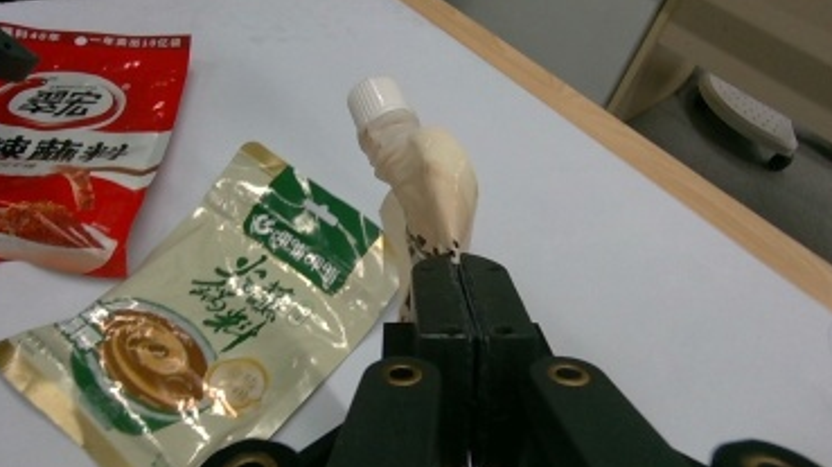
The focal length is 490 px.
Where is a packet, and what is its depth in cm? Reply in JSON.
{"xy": [179, 371], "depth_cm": 22.2}
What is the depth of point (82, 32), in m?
0.369
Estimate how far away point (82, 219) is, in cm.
25.6
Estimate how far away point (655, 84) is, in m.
1.564
